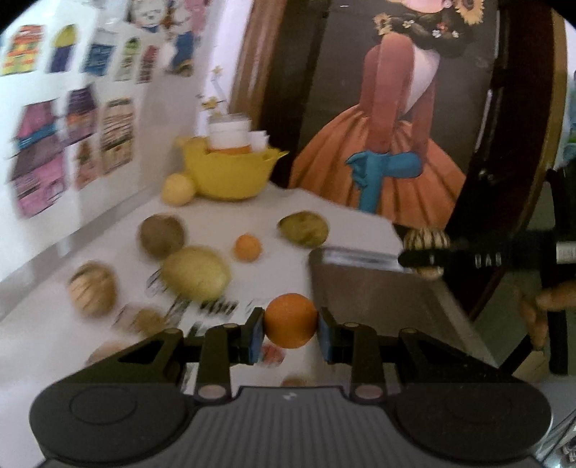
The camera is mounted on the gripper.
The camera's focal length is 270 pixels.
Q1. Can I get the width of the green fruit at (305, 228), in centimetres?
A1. 5.1 centimetres.

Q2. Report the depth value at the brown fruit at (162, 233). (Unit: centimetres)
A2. 27.6 centimetres.

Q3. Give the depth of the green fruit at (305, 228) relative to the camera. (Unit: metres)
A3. 0.377 metres.

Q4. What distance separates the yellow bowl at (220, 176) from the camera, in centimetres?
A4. 43.9 centimetres.

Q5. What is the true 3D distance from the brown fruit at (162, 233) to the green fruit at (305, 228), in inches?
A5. 7.6 inches.

